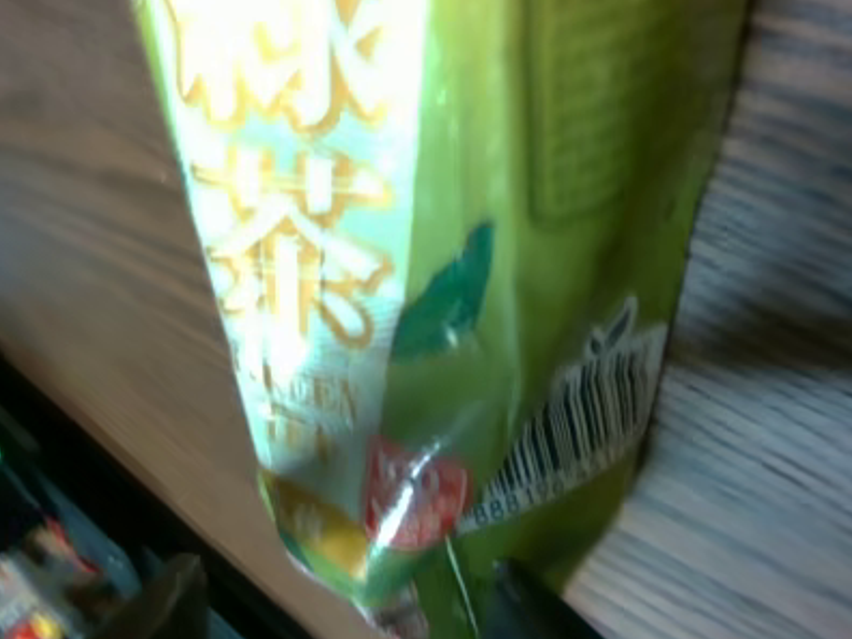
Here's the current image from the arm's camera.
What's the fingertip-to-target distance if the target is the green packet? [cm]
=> It measures 6.6 centimetres.
